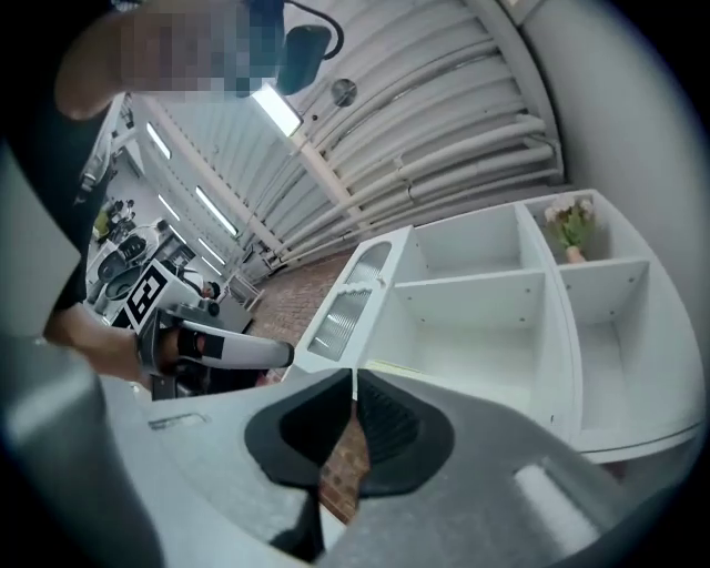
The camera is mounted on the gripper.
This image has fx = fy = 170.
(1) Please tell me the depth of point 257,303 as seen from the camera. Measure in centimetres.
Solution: 307.3 centimetres.
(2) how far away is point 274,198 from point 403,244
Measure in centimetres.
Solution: 276.4 centimetres.
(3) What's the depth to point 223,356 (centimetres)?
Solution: 11.0 centimetres.
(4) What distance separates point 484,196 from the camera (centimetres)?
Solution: 100.3 centimetres.
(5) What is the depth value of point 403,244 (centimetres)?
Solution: 64.0 centimetres.
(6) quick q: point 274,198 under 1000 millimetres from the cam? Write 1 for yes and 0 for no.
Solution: 0
